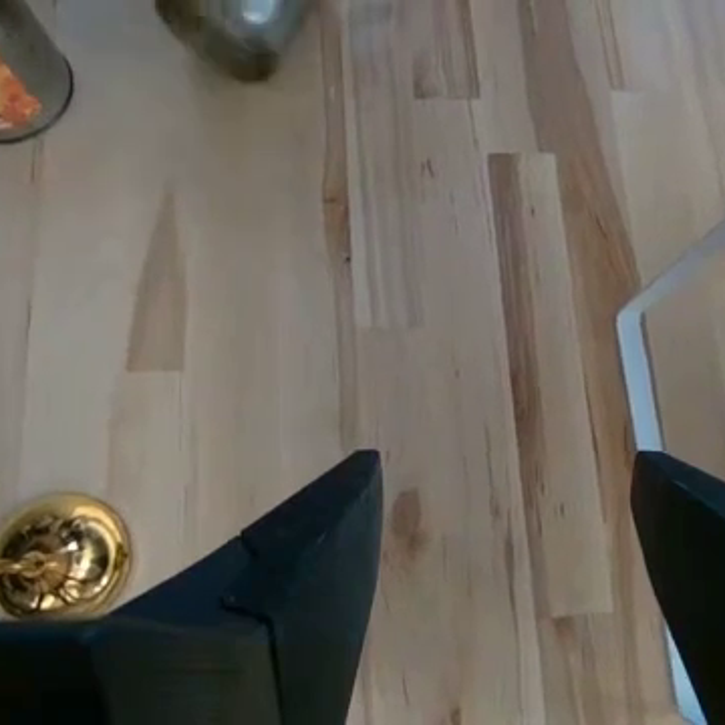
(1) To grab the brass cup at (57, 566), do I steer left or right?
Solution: left
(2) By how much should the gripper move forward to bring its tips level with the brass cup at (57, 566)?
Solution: approximately 16.1 cm
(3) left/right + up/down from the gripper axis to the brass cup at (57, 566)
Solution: 20.5 cm left / 14.7 cm down
